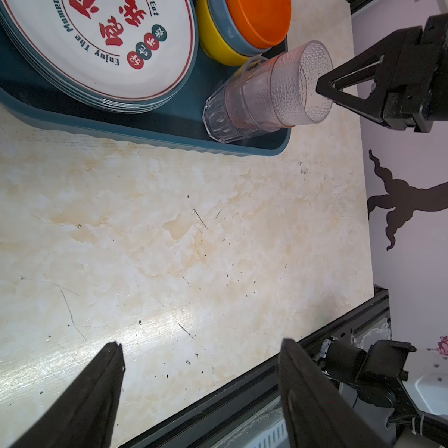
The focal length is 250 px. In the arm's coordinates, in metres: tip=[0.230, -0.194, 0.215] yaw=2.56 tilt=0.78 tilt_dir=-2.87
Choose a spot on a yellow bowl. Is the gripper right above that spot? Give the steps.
Yellow bowl: pixel (214, 45)
Going straight down, the gripper lands at: (88, 282)
Error right in the image ≈ 0.130 m
Error up in the image ≈ 0.272 m
Image right, in the arm's axes = (cos(yaw), sin(yaw)) = (cos(2.56), sin(2.56)) = (-0.836, 0.549)
Image up, in the arm's axes = (-sin(yaw), cos(yaw)) = (-0.549, -0.836)
Move = error right × image right + error up × image up = 0.130 × (-0.836, 0.549) + 0.272 × (-0.549, -0.836) = (-0.258, -0.156) m
New position = tip + move = (0.230, -0.194) + (-0.258, -0.156) = (-0.028, -0.350) m
Distance to move = √((-0.258)² + (-0.156)²) = 0.301 m
Lined up (within 0.02 m)? 0.301 ≥ 0.02, so no
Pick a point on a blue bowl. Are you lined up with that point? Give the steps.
Blue bowl: pixel (239, 42)
Going straight down, the gripper lands at: (88, 282)
Error right in the image ≈ 0.145 m
Error up in the image ≈ 0.262 m
Image right, in the arm's axes = (cos(yaw), sin(yaw)) = (cos(2.56), sin(2.56)) = (-0.836, 0.549)
Image up, in the arm's axes = (-sin(yaw), cos(yaw)) = (-0.549, -0.836)
Move = error right × image right + error up × image up = 0.145 × (-0.836, 0.549) + 0.262 × (-0.549, -0.836) = (-0.265, -0.139) m
New position = tip + move = (0.230, -0.194) + (-0.265, -0.139) = (-0.035, -0.333) m
Distance to move = √((-0.265)² + (-0.139)²) = 0.299 m
Lined up (within 0.02 m)? 0.299 ≥ 0.02, so no
